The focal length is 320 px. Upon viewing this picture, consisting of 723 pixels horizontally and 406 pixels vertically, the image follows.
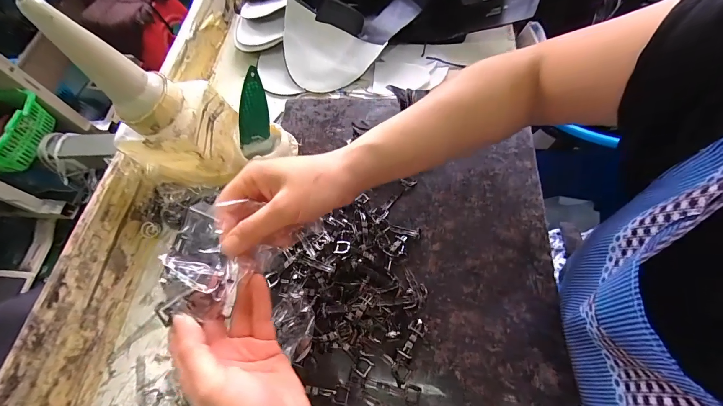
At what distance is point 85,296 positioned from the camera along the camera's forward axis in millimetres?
378

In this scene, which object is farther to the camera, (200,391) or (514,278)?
(514,278)

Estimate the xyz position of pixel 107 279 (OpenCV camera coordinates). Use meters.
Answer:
(-0.325, 0.099, 0.406)

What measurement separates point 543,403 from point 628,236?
17.3 centimetres

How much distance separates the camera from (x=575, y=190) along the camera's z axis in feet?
3.23

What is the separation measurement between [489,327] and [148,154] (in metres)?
0.45

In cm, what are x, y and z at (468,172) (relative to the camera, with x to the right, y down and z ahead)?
(14.0, -4.0, 41.3)

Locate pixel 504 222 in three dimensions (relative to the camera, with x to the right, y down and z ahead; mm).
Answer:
(171, 23, 376)

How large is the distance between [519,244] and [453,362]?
15.1cm

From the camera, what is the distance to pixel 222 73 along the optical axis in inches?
22.83

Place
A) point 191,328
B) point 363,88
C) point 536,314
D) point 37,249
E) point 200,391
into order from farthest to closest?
point 37,249 → point 363,88 → point 536,314 → point 191,328 → point 200,391

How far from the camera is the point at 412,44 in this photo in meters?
0.55

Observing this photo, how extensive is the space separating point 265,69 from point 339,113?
0.616ft

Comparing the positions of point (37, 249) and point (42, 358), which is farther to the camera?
point (37, 249)

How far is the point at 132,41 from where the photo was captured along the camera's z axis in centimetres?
138.1

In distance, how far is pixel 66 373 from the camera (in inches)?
14.20

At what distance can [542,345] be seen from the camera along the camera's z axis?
31.6 cm

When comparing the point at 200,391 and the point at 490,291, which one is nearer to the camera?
the point at 200,391

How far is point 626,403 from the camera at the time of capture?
216 millimetres

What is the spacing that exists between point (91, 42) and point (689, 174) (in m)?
0.52

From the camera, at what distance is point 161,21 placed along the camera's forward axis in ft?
4.55

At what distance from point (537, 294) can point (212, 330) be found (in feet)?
1.05

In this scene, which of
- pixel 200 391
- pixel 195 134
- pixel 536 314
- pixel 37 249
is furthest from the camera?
pixel 37 249
